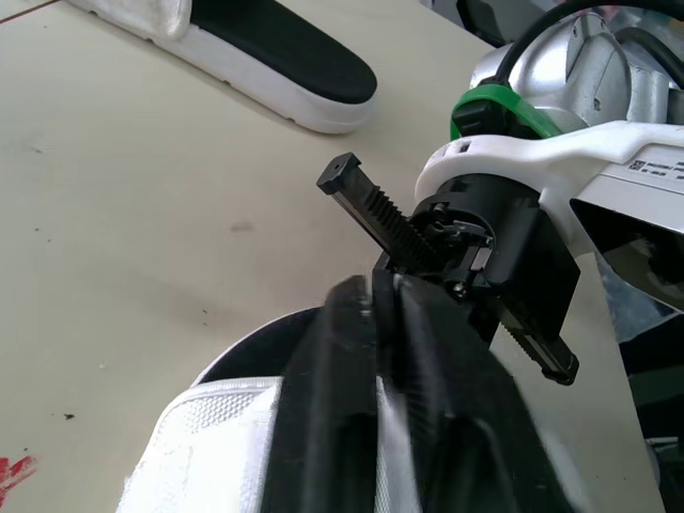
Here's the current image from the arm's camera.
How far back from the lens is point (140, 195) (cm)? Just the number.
18.1
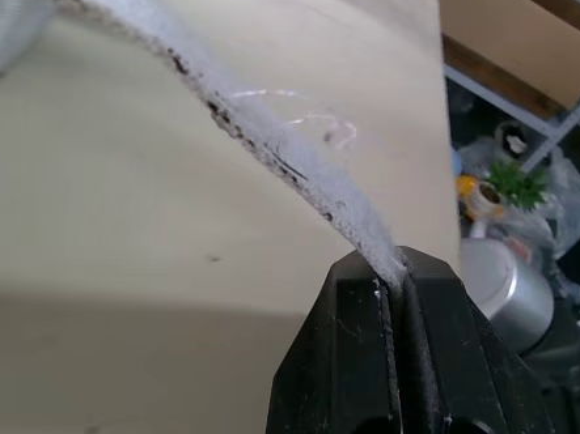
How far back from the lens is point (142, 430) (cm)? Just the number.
8.6
